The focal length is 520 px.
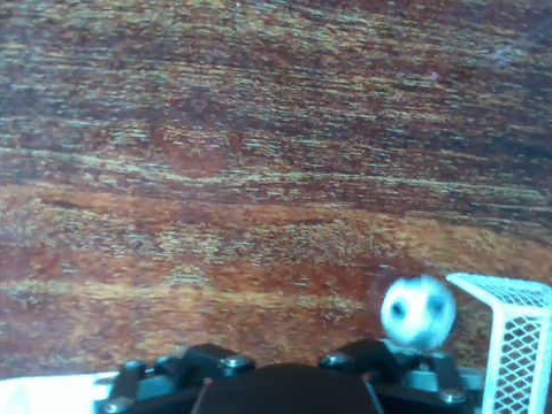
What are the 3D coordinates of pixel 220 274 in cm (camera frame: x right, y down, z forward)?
(-2.9, 3.5, 27.6)

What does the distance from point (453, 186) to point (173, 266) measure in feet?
0.51

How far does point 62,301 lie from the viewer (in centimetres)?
27.5

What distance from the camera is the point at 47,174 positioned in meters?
0.27

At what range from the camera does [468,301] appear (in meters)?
0.28

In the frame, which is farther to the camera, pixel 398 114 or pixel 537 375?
pixel 398 114

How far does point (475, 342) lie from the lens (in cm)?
28.2

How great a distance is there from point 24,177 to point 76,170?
26 millimetres

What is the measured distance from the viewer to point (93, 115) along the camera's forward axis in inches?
10.59

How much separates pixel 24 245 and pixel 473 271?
0.24 m

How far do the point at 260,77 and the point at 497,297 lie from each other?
15.7 centimetres

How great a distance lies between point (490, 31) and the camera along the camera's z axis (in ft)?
0.89

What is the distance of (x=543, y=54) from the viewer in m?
0.27

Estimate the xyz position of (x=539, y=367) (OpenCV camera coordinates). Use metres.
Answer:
(0.117, 0.071, 0.228)

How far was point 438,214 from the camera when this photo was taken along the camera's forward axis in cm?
27.7

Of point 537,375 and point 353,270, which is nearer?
point 537,375

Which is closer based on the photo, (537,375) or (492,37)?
(537,375)

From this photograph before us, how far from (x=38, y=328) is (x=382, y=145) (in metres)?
0.20

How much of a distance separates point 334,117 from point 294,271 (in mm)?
84

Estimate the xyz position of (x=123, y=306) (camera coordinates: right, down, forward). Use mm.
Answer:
(-79, 52, 276)

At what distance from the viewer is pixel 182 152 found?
272 mm
